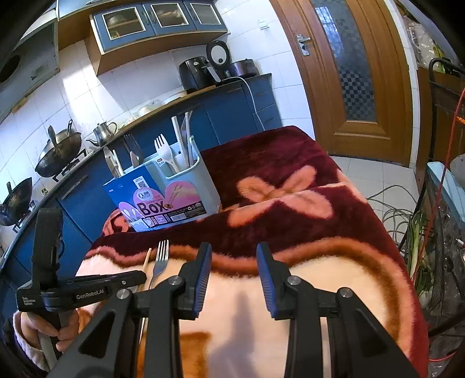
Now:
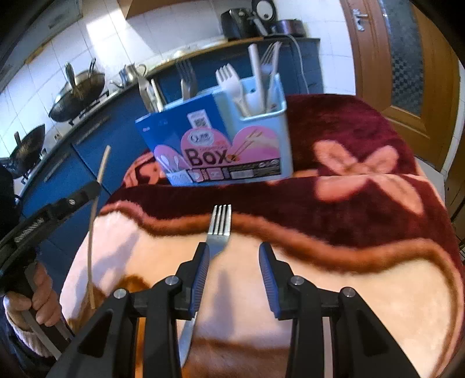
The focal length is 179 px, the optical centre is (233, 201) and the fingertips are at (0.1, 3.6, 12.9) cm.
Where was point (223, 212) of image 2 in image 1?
[164, 245]
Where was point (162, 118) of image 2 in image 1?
[119, 183]
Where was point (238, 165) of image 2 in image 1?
[173, 211]
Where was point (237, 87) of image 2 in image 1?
[168, 151]
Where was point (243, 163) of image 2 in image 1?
[176, 209]
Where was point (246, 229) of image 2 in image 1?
[177, 255]
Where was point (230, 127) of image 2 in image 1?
[161, 185]
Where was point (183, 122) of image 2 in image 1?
[132, 185]
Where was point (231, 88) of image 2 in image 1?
[164, 153]
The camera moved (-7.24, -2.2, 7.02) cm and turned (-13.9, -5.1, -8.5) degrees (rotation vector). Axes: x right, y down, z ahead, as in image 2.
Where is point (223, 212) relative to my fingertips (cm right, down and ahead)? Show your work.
Match in image 1: (164, 245)
Lens distortion: too large to triangulate
Depth: about 19.0 cm
Right of the camera = (x - centre x) * depth / focal length = (223 - 233) * 19.0 / 179 = -1.1 cm
Down from the camera = (y - centre y) * depth / focal length = (212 - 201) * 19.0 / 179 = 1.2 cm
From the fingertips = (right, down, depth) - fingertips = (-1.1, 1.2, 19.0) - (0.1, 3.6, 12.9) = (-1.2, -2.4, 6.1) cm
Between the fingers? no
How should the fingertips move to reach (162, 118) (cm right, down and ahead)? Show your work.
Match in image 1: (119, 183)
Lens distortion: too large to triangulate
Depth: about 17.1 cm
Right of the camera: about -7.9 cm
Down from the camera: about -9.2 cm
From the fingertips = (right, down, depth) - fingertips = (-7.9, -9.2, 17.1) - (0.1, 3.6, 12.9) = (-8.0, -12.8, 4.2) cm
Between the fingers? no
